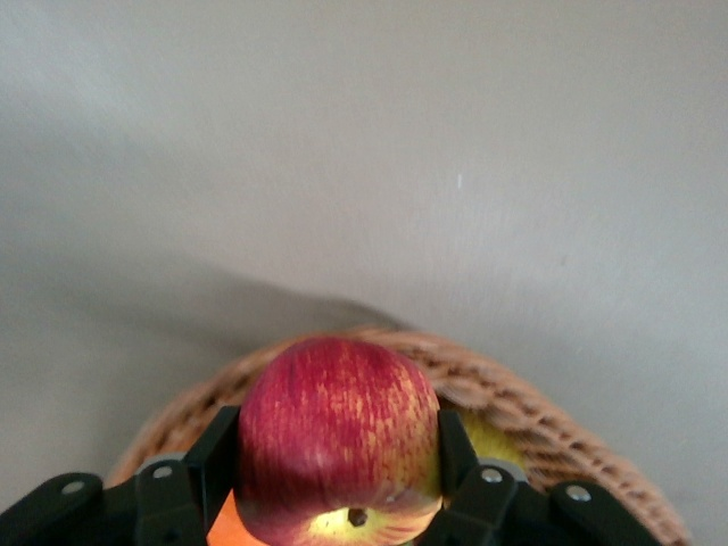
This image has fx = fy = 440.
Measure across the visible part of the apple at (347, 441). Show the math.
Real span ≈ 6.0 cm
Edge pixels: (238, 441), (438, 441)
Span in the image = 438 - 238 = 200 px
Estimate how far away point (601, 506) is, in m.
0.099
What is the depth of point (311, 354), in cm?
14.0
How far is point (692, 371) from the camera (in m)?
0.296
